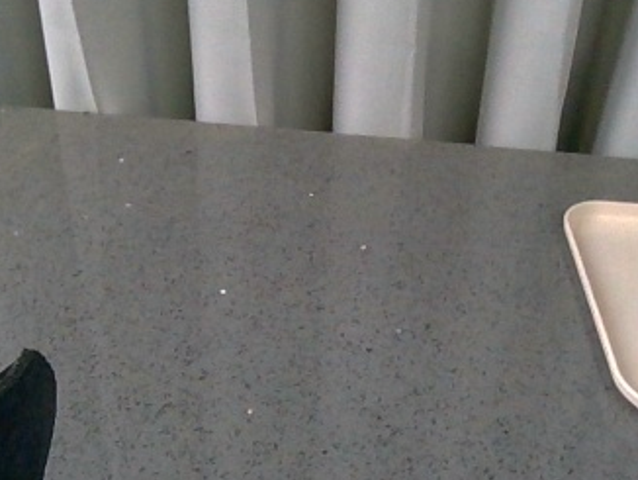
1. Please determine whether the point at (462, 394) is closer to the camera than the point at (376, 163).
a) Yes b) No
a
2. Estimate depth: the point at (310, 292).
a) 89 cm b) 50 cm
b
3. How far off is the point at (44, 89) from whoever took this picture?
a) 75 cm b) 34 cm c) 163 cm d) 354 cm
a
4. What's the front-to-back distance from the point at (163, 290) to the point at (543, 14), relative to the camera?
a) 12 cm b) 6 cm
a
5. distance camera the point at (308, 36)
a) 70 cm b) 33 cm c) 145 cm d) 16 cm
a
